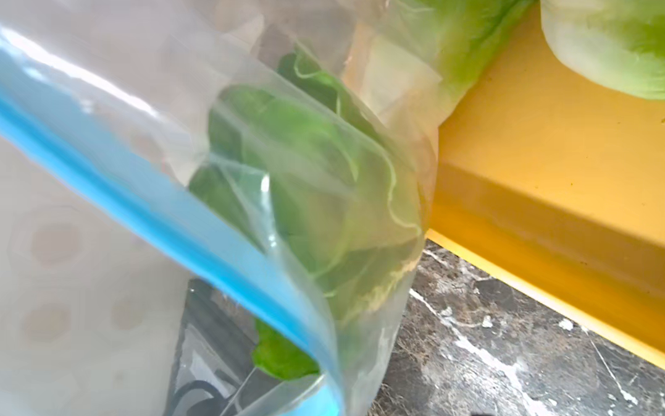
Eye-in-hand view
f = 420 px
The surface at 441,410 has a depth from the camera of 38.5 cm.
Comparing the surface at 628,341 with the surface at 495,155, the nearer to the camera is the surface at 628,341.
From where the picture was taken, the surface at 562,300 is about 25.0 cm away.
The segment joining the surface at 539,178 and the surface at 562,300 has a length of 10.9 cm.
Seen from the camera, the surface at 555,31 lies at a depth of 27.3 cm.
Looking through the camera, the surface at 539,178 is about 32.5 cm away.
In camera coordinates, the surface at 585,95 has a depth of 30.4 cm.
